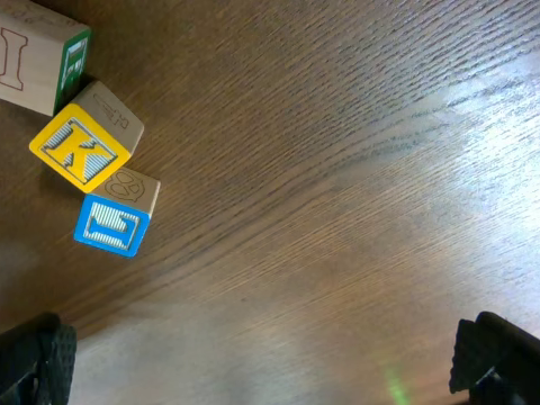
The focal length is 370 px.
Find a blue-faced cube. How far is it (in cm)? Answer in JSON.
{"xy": [115, 217], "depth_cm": 16.7}
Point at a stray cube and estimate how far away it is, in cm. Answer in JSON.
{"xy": [27, 43], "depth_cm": 12.2}
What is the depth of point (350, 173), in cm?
19.5
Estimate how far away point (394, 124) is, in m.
0.179
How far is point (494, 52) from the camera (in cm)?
16.1
